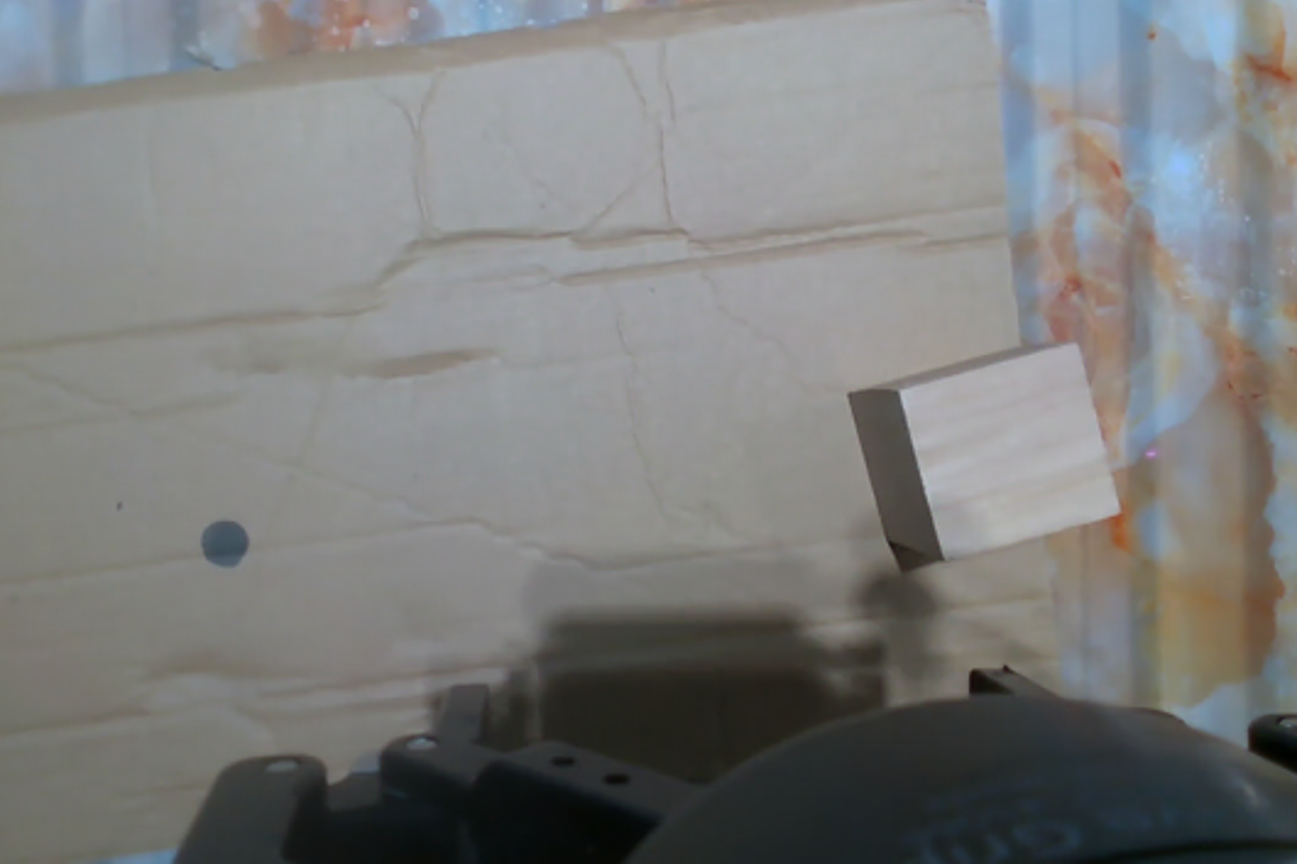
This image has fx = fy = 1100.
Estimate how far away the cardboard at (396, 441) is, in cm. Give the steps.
Real size ≈ 24.7 cm
Opposite edges: (346, 56), (430, 699)
Size in pixels = √((430 − 346)² + (699 − 56)²) = 648 px
Depth = focal length × real size / size in pixels = 1100 × 24.7 / 648 = 41.9 cm
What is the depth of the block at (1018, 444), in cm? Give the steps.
Real size ≈ 7.7 cm
Opposite edges: (873, 482), (1098, 424)
Size in pixels = √((1098 − 873)² + (482 − 424)²) = 232 px
Depth = focal length × real size / size in pixels = 1100 × 7.7 / 232 = 36.5 cm
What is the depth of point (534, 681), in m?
0.423
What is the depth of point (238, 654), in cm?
42.3
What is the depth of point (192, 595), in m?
0.423
